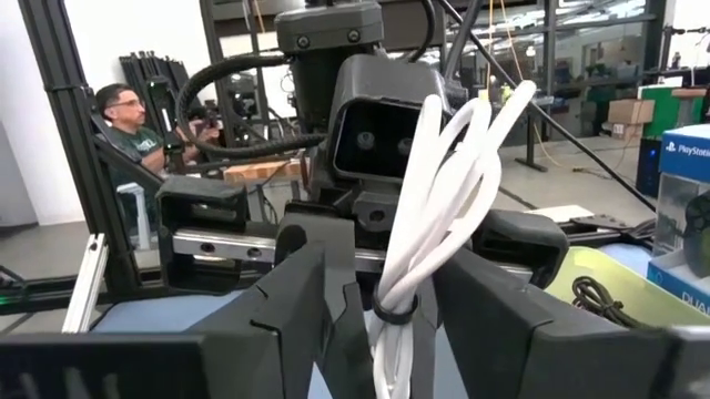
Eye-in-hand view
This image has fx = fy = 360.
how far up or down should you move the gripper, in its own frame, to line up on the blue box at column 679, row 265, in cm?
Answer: down 12.8
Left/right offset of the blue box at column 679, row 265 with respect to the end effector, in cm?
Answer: right 30.5
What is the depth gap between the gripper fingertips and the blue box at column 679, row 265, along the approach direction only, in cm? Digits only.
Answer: 20.3
